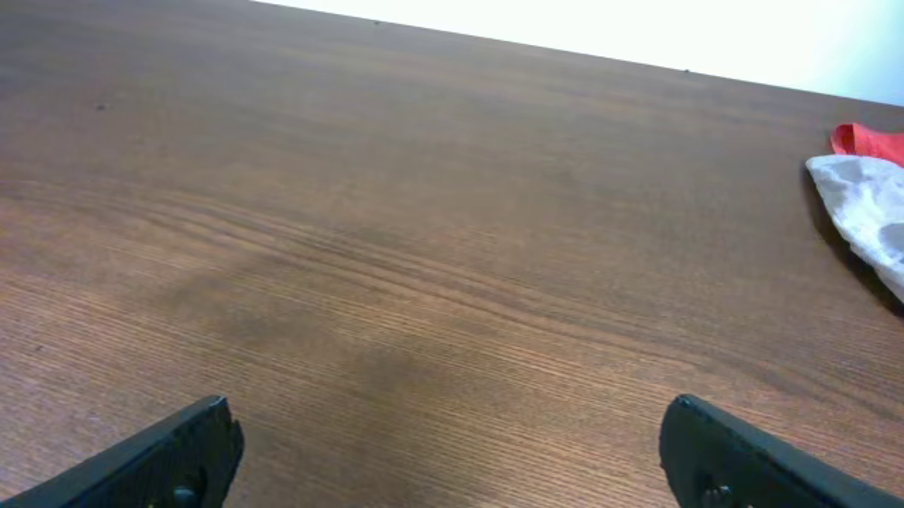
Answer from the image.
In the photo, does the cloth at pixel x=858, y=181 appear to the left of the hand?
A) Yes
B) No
B
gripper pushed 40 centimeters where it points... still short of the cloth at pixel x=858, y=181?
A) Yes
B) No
B
